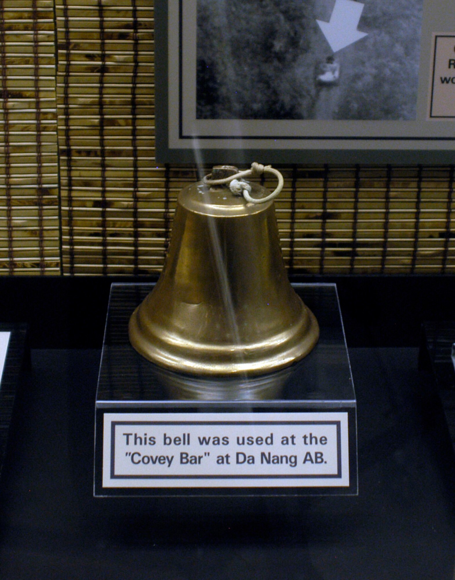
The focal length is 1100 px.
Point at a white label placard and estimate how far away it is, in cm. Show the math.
Location: (226, 450)
Opposite edges: (104, 450), (347, 450)
Span in pixels = 347 - 104 = 243 px
Actual span ≈ 20.5 cm
Distance from the camera = focal length * actual span / span in pixels = 1100 * 20.5 / 243 = 92.8 cm
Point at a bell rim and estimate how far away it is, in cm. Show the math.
Location: (216, 363)
Opposite edges: (138, 353), (314, 346)
Span in pixels = sqrt((314 - 138)^2 + (353 - 346)^2) = 176 px
Actual span ≈ 15.7 cm
Distance from the camera = focal length * actual span / span in pixels = 1100 * 15.7 / 176 = 98.1 cm
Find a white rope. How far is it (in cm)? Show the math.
Location: (245, 186)
Opposite edges: (204, 182), (284, 182)
Span in pixels = 284 - 204 = 80 px
Actual span ≈ 6.9 cm
Distance from the camera = focal length * actual span / span in pixels = 1100 * 6.9 / 80 = 94.9 cm
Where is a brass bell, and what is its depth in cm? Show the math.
Location: (224, 289)
Opposite edges: (222, 374), (224, 166)
Span in pixels = sqrt((224 - 222)^2 + (374 - 166)^2) = 208 px
Actual span ≈ 18.5 cm
Distance from the camera = focal length * actual span / span in pixels = 1100 * 18.5 / 208 = 97.8 cm
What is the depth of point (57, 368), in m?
1.14
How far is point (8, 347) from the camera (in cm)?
106.5
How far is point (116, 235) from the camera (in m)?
1.12
